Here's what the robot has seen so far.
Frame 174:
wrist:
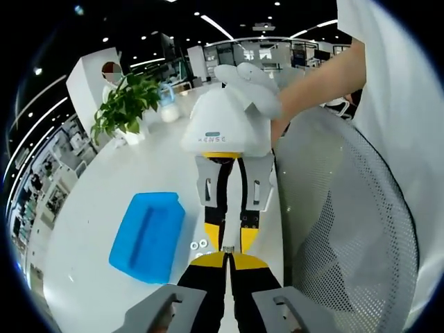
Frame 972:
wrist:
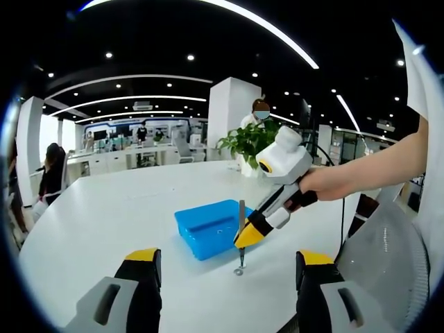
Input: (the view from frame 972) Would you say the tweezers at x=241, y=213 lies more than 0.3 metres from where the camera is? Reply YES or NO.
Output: NO
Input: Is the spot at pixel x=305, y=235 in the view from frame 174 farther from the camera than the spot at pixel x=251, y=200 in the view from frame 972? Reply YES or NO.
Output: NO
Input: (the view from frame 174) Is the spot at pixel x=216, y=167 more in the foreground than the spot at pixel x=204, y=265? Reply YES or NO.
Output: NO
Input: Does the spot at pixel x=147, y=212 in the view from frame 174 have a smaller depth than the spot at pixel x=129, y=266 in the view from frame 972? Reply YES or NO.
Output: NO
